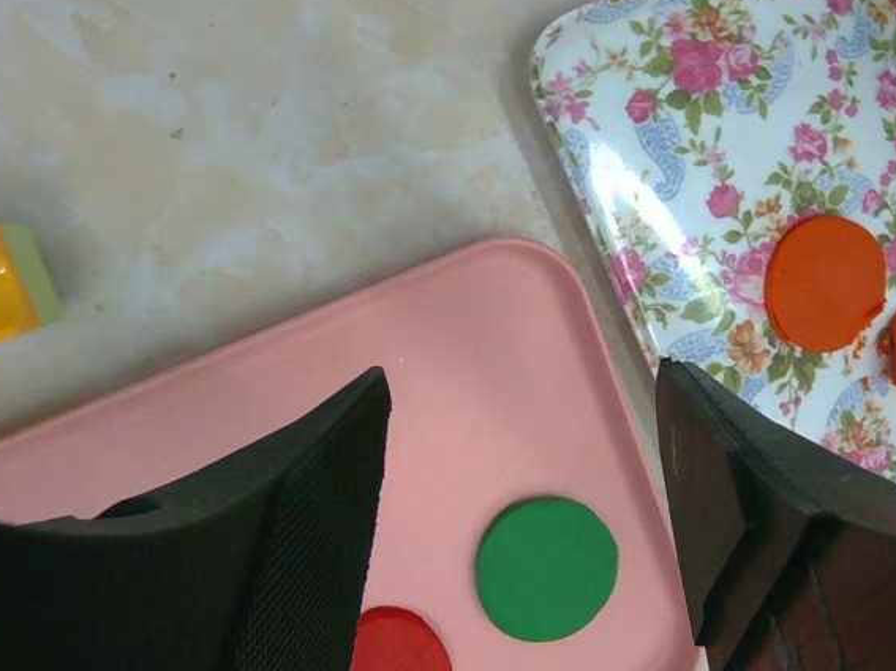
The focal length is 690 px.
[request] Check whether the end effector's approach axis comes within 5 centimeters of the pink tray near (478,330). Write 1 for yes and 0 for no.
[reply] 0
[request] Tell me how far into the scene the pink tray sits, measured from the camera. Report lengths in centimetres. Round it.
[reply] Approx. 26 centimeters
